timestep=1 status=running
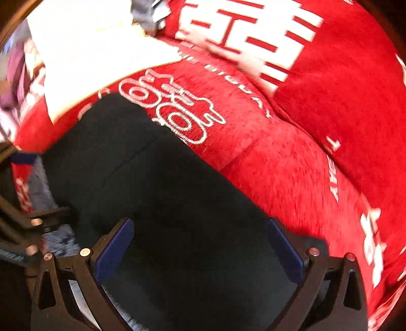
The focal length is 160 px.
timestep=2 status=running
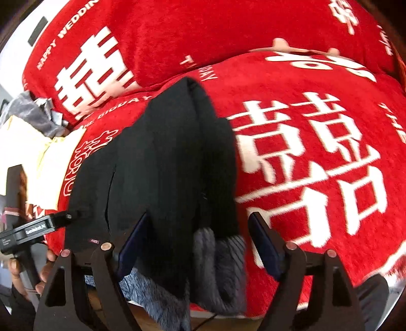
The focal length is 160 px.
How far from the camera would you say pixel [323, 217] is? Around 4.3 inches.
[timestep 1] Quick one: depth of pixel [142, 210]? 4.5 inches or so.
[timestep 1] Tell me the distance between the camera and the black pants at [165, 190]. 4.8 inches or so.
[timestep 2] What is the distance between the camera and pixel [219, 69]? 12.6 inches from the camera.
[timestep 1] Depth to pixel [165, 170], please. About 5.1 inches from the camera.
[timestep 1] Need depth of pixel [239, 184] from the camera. Approximately 7.3 inches.
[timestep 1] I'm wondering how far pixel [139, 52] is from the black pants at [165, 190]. That's roughly 11.8 inches.
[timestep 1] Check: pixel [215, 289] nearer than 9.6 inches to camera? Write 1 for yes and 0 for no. 1
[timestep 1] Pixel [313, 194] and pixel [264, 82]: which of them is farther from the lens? Pixel [264, 82] is further away.
